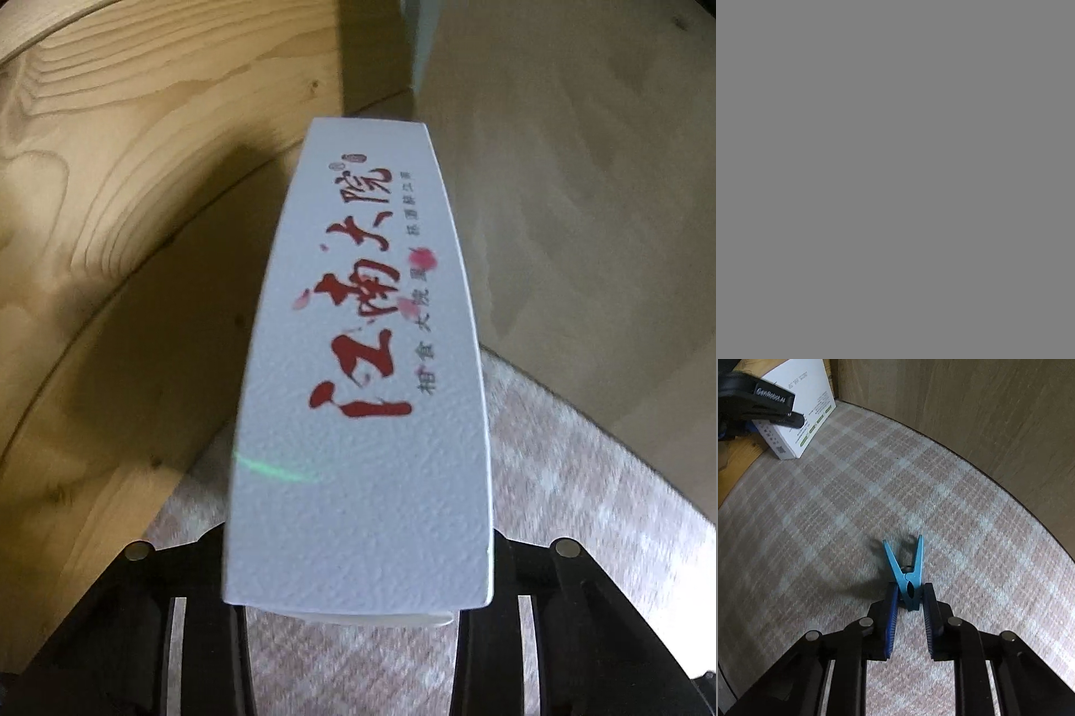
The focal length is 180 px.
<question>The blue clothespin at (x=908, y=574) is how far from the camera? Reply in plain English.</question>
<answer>It's 11.8cm away.</answer>
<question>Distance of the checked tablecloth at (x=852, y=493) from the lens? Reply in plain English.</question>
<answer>The camera is 15.1cm from the checked tablecloth at (x=852, y=493).</answer>
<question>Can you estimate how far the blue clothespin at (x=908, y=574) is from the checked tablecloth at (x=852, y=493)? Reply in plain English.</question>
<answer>8.6cm or so.</answer>
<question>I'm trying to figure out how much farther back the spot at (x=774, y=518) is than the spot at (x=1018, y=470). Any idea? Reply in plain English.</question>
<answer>Something like 3.5cm.</answer>
